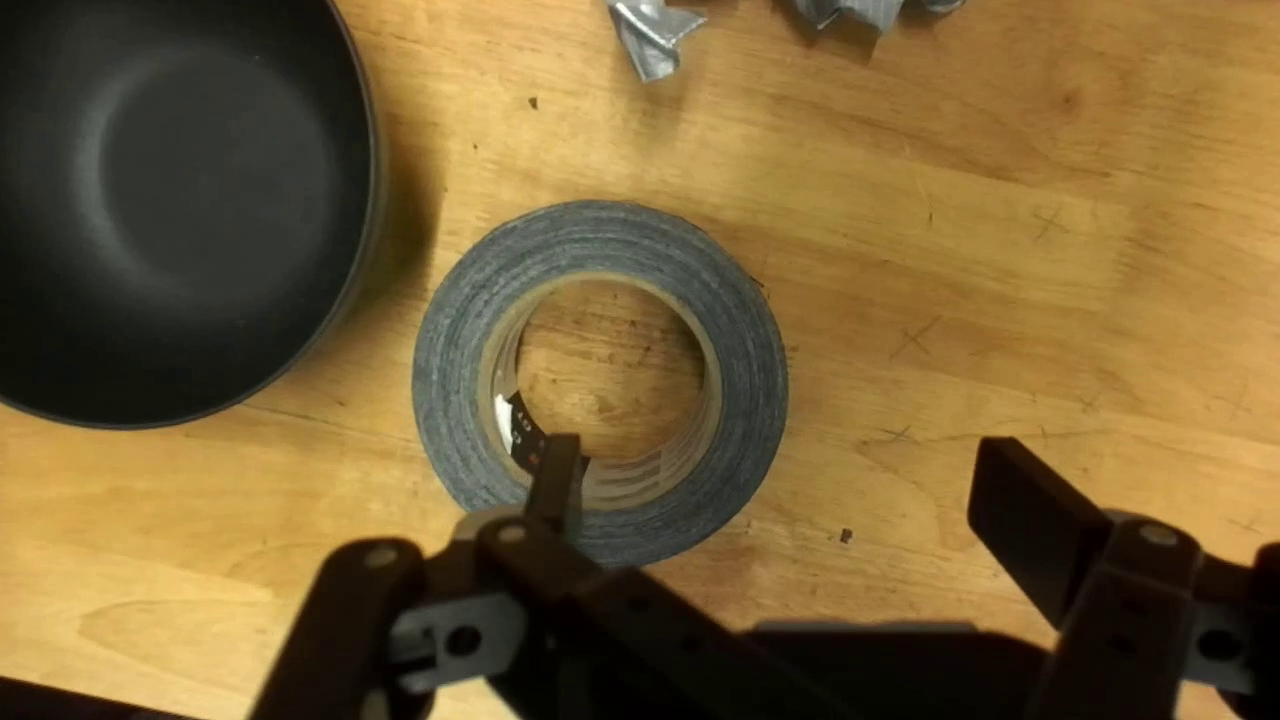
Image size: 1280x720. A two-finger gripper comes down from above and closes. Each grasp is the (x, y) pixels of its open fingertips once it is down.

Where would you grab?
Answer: [[650, 330], [692, 189]]

